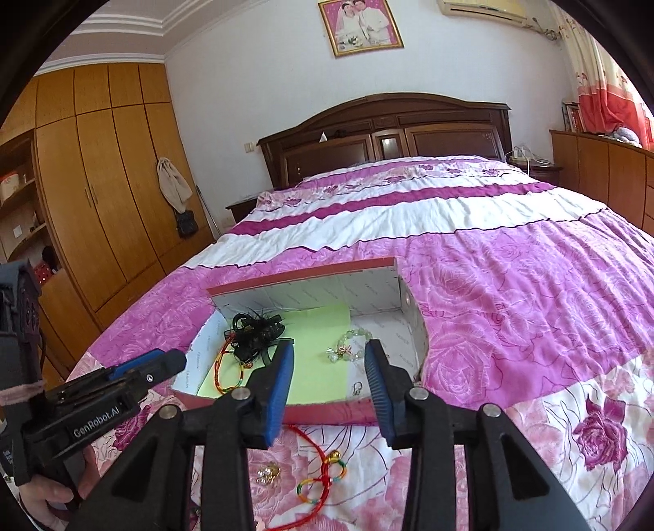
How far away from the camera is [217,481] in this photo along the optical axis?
4.0 centimetres

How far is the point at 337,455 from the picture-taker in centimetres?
17.7

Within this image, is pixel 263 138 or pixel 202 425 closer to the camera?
pixel 202 425

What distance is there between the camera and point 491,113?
4.137 feet

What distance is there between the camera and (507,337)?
0.729 ft

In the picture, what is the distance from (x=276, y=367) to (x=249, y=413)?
0.027 m

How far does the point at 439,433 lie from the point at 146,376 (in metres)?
0.172

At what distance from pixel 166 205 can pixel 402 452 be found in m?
2.409

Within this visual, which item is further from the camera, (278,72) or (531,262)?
(278,72)

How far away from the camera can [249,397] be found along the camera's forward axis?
7.3cm

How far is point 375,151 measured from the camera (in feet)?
5.308

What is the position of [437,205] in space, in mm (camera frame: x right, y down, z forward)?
(318, -228, 655)

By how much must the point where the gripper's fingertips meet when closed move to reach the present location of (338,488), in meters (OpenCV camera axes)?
(0.008, 0.126, 0.021)

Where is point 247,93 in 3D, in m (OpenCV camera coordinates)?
(-0.689, -1.625, 1.606)

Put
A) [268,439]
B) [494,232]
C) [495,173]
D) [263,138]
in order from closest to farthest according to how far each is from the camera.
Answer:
[268,439] < [494,232] < [495,173] < [263,138]

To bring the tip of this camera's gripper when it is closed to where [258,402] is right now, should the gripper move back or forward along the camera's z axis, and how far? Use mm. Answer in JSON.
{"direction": "back", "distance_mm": 56}

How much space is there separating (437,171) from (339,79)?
1156 millimetres

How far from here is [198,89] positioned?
5.248 feet

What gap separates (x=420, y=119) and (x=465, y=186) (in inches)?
41.86

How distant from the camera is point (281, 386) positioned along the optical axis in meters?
0.088

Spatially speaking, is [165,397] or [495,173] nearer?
[165,397]

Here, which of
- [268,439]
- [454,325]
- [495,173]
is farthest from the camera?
[495,173]

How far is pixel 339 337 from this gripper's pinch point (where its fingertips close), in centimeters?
18.3

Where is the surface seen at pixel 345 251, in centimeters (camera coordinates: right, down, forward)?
(3.7, -6.8, 52.0)

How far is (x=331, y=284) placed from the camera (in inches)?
12.38

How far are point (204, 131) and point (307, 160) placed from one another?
1.117 meters

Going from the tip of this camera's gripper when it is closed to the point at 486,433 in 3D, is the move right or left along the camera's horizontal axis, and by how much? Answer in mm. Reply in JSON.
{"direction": "right", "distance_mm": 45}
